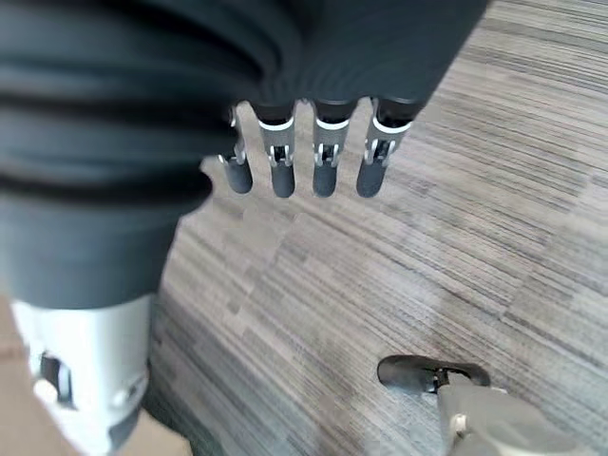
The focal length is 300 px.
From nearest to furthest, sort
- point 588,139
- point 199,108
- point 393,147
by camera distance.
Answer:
point 199,108 < point 393,147 < point 588,139

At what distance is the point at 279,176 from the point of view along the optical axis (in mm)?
169

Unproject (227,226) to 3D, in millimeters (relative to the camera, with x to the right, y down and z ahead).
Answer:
(-156, -39, 750)

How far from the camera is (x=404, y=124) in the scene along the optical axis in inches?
4.72

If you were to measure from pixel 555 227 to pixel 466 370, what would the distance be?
0.276m

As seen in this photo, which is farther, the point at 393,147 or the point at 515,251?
the point at 515,251

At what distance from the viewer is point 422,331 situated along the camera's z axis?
54.3cm

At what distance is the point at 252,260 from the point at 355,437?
1.343 ft

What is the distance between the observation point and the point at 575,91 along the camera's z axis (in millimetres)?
510

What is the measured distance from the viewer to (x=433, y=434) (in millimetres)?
512

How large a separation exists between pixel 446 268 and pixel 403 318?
0.120 m

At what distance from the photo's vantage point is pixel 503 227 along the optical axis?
0.519 meters

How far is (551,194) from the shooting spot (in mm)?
501

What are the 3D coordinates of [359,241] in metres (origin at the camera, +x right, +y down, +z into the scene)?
(0.143, -0.001, 0.613)

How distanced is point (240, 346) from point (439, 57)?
0.682 m

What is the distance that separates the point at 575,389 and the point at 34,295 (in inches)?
25.81

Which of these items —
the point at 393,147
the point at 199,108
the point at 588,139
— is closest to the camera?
the point at 199,108

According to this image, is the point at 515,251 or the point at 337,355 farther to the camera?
the point at 337,355

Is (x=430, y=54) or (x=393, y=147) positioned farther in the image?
(x=393, y=147)

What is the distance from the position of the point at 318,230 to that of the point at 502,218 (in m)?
0.332

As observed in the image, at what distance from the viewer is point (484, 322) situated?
1.667ft

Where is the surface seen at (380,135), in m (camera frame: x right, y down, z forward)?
(0.038, -0.045, 0.126)

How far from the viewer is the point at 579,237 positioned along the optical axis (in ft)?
1.562
